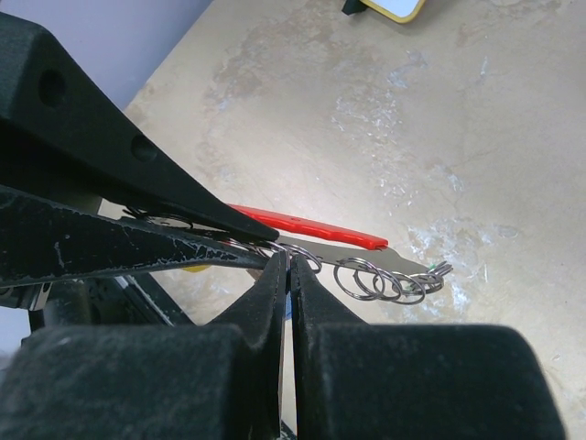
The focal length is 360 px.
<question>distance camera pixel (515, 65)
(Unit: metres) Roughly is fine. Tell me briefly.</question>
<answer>Looks like 0.44 m.</answer>
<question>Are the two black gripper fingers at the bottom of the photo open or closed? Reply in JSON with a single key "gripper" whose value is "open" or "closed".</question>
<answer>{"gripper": "closed"}</answer>
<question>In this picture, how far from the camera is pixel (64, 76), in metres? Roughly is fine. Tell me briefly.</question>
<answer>0.08 m from the camera.</answer>
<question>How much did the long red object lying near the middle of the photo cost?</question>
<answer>I can't tell what the red object cost, because the photo doesn't show its price.</answer>
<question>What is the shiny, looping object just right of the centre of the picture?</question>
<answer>It is a bundle of thin, coiled metal wire.</answer>
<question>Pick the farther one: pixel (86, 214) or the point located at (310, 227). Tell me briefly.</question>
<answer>The point located at (310, 227).</answer>
